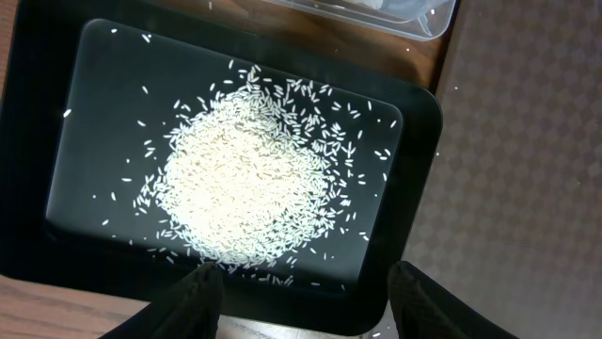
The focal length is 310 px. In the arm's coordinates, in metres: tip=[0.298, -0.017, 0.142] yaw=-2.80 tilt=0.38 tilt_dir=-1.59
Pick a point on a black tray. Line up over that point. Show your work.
Black tray: pixel (47, 258)
Spot straight below the gripper: (276, 194)
Offset right in the picture ≈ -0.161 m
Offset up in the picture ≈ -0.041 m
Picture right, in the arm's axes = (cos(yaw), sin(yaw)) = (cos(-2.80), sin(-2.80)) = (-0.942, -0.335)
Picture up, in the arm's axes = (-sin(yaw), cos(yaw)) = (0.335, -0.942)
Move = offset right × picture right + offset up × picture up = -0.161 × (-0.942, -0.335) + (-0.041) × (0.335, -0.942) = (0.138, 0.093) m
Target = tip + move = (0.298, -0.017) + (0.138, 0.093) = (0.436, 0.076) m
Length of the move = √(0.138² + 0.093²) = 0.166 m
Lined up to begin with (within 0.02 m)? 0.166 ≥ 0.02, so no
